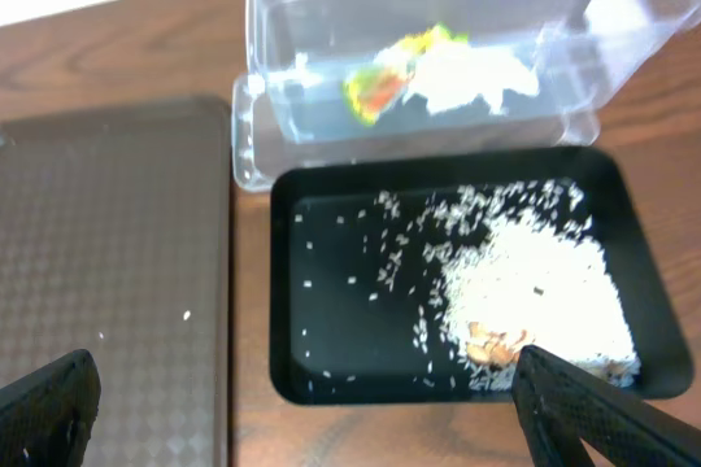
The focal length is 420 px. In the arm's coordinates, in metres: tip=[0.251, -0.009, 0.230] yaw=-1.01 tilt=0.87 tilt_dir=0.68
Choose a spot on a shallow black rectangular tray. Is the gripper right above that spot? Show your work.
Shallow black rectangular tray: pixel (362, 367)
Spot straight below the gripper: (344, 412)
Error right in the picture ≈ 0.015 m
Error up in the picture ≈ 0.031 m
Picture right, in the arm's axes = (cos(yaw), sin(yaw)) = (cos(-1.01), sin(-1.01)) = (0.532, -0.847)
Picture up, in the arm's axes = (-sin(yaw), cos(yaw)) = (0.847, 0.532)
Move = error right * picture right + error up * picture up = 0.015 * (0.532, -0.847) + 0.031 * (0.847, 0.532) = (0.034, 0.004) m
Target = tip + move = (0.251, -0.009) + (0.034, 0.004) = (0.285, -0.005) m
Length of the move = sqrt(0.034^2 + 0.004^2) = 0.034 m
Lined up (within 0.02 m)? 0.034 >= 0.02, so no
